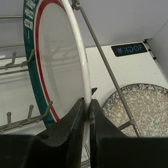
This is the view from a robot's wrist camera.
For this image, determine the depth of point [94, 79].
16.0 inches.

Estimate the camera's range to the teal-rimmed plate at [57, 52].
8.1 inches.

What distance separates point [162, 111] from the camera?
16.3 inches.

Need depth of the speckled grey plate at [156, 113] from the camera.
16.0 inches.

